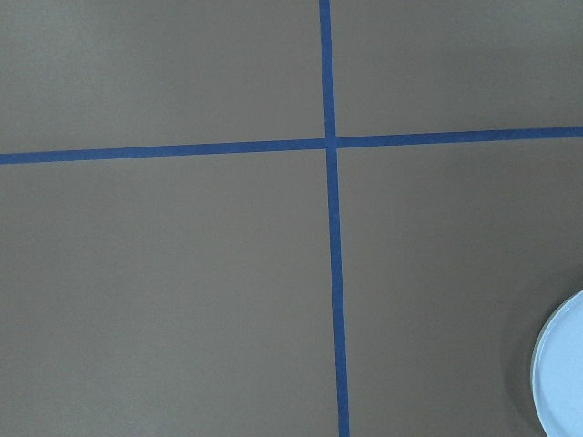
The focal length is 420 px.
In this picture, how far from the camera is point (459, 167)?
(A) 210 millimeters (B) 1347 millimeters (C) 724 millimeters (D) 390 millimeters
D

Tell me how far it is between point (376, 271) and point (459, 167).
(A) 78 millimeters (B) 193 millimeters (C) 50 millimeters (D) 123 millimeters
D

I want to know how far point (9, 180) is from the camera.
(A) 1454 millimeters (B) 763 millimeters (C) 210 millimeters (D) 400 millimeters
D

